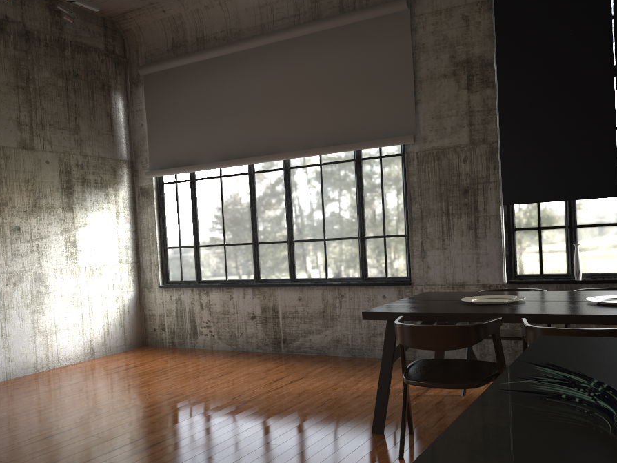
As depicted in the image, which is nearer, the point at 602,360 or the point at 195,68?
the point at 602,360

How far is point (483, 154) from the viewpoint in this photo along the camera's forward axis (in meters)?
7.28

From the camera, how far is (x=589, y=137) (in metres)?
6.74

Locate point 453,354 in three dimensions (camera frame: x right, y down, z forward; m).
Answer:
(1.78, 1.51, 7.48)

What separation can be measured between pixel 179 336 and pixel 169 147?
2985 mm

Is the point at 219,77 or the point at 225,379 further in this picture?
the point at 219,77

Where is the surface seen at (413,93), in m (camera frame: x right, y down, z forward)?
(1.30, -1.70, 7.66)

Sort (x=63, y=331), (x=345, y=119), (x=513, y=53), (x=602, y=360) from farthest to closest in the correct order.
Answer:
1. (x=63, y=331)
2. (x=345, y=119)
3. (x=513, y=53)
4. (x=602, y=360)

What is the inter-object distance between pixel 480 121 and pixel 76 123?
18.9 ft

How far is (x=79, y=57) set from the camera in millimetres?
9233

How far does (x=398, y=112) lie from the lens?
7754 millimetres

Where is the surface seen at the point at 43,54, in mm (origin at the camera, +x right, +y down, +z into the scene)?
(-3723, -2471, 8675)

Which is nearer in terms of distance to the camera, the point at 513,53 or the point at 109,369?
the point at 513,53

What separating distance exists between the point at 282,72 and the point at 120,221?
3520 mm

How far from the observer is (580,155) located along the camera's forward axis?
6.79 metres

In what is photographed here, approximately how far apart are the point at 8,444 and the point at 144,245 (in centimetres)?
508

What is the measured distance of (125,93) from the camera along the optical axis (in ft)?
32.8

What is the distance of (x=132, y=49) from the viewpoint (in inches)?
395

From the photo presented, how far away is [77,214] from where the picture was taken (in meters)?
9.01

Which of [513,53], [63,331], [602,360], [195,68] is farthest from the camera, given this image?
[195,68]

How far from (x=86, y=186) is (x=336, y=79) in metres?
4.05

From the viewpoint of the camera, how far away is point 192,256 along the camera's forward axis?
962cm

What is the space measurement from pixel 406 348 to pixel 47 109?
253 inches
